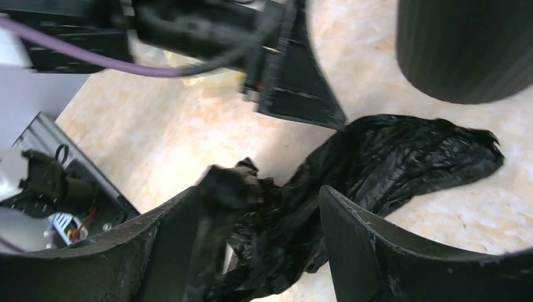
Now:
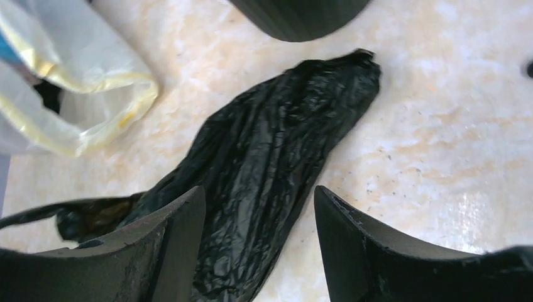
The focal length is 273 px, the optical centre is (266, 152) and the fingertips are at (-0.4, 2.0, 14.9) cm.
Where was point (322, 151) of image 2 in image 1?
[412, 193]
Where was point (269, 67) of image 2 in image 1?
[392, 102]
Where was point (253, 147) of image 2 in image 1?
[375, 173]
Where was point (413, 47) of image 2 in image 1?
[529, 151]
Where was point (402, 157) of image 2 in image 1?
[476, 232]
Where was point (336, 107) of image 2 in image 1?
[454, 172]
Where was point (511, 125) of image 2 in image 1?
out of view
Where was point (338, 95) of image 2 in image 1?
[461, 165]
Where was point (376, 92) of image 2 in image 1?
[489, 172]
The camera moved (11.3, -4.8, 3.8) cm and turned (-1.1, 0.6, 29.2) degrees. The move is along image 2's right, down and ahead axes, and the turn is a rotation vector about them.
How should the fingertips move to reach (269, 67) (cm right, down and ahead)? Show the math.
In image 1: (392, 102)
Lens distortion: small
With the camera's turn undone = (392, 102) rotated by (1.1, -0.6, -29.2) degrees = (348, 42)
Parallax in x = 348 - 269 = 79 px
Pixels from centre = 348 - 266 = 82 px
Depth = (focal length * move right - pixels from centre * move ahead) / parallax = (273 * 11.3 - 82 * 3.8) / 79 = (3084.9 - 311.6) / 79 = 2773.3 / 79 = 35.1 cm
Right of the camera = (x - centre x) * depth / focal length = (269 - 266) * 35.1 / 273 = 0.4 cm
Down from the camera = (y - centre y) * depth / focal length = (67 - 152) * 35.1 / 273 = -10.9 cm
Offset = (right, down, depth) - fingertips = (0.4, -10.9, 35.1) - (-0.4, 2.0, 14.9) = (0.8, -12.9, 20.2) cm
Between the fingers? no
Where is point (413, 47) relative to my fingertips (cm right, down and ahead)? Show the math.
In image 1: (529, 151)
Lens distortion: small
With the camera's turn undone = (529, 151) rotated by (1.1, -0.6, -29.2) degrees = (490, 19)
Parallax in x = 490 - 413 = 77 px
Pixels from centre = 490 - 266 = 224 px
Depth = (focal length * move right - pixels from centre * move ahead) / parallax = (273 * 11.3 - 224 * 3.8) / 77 = (3084.9 - 851.2) / 77 = 2233.7 / 77 = 29.0 cm
Right of the camera ≈ 15.8 cm
Down from the camera ≈ -11.3 cm
Offset = (right, down, depth) - fingertips = (15.8, -11.3, 29.0) - (-0.4, 2.0, 14.9) = (16.2, -13.3, 14.1) cm
Between the fingers? no
